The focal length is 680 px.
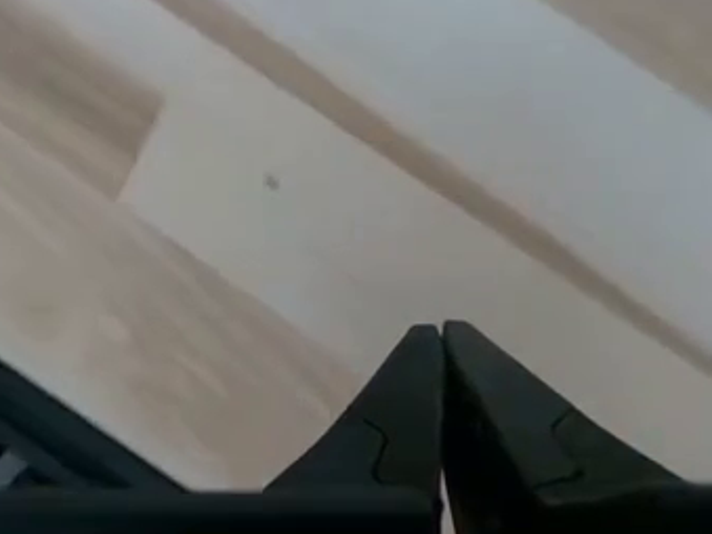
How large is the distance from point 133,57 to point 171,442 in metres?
0.09

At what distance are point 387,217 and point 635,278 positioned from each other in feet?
0.17

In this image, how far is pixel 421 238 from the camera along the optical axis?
14.7cm

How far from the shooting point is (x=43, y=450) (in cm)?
17.3

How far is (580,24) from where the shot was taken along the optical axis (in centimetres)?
13.1

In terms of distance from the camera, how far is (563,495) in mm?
58

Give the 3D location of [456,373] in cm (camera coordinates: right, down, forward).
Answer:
(1.3, 1.3, 8.7)

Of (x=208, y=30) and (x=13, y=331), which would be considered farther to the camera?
(x=13, y=331)

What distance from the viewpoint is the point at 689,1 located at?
0.415 ft

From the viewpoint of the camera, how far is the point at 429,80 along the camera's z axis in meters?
0.14

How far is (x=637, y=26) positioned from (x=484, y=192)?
4.3 cm

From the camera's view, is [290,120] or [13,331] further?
[13,331]

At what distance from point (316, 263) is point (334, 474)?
93 mm

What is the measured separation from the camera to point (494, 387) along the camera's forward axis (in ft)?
0.27

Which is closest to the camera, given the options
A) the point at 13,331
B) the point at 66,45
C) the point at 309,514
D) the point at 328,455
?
the point at 309,514

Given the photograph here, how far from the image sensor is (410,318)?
15.2 centimetres

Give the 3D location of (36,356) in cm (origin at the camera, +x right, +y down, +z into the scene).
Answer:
(-7.9, 2.2, 17.1)

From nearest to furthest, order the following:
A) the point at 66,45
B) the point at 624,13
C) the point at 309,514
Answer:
the point at 309,514 < the point at 624,13 < the point at 66,45

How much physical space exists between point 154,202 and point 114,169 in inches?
0.47

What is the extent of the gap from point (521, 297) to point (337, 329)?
41mm

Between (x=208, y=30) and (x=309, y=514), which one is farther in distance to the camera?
(x=208, y=30)

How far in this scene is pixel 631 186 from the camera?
0.449 ft

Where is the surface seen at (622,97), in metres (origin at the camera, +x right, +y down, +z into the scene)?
(0.053, -0.033, 0.133)
